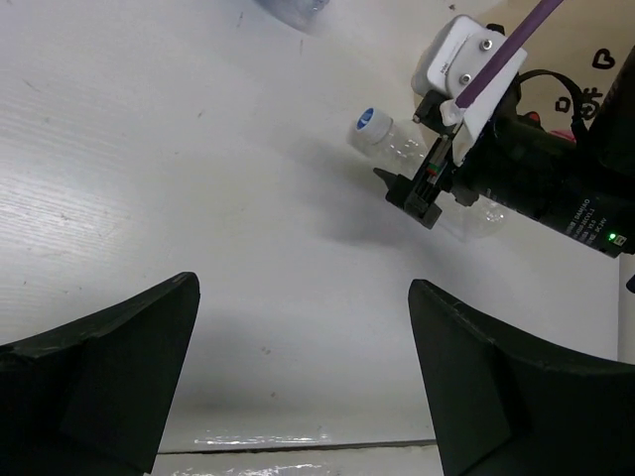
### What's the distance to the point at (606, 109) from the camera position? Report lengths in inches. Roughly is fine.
about 8in

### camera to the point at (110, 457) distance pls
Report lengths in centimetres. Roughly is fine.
about 9cm

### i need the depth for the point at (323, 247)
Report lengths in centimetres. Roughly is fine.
about 38cm

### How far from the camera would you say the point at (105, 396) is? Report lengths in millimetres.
about 88mm

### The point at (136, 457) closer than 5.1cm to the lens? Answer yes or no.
no

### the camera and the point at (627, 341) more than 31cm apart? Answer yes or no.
yes

